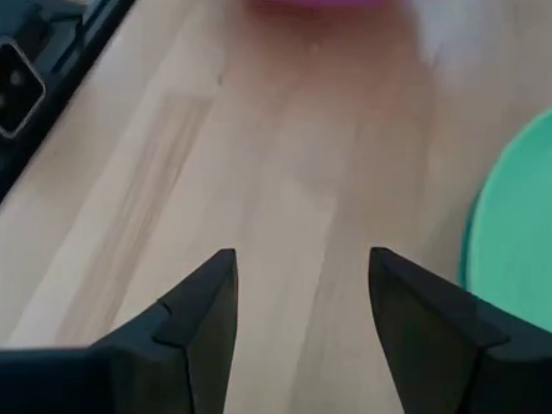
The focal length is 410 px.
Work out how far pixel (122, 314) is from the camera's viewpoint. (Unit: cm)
I'd say 19.6cm.
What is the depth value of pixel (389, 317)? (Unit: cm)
It's 9.3cm away.
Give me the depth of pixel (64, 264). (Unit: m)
Roughly 0.207m from the viewpoint.
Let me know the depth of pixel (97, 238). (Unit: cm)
It's roughly 21.4cm from the lens.
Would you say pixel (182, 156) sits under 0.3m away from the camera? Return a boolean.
true
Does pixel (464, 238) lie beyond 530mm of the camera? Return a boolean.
false
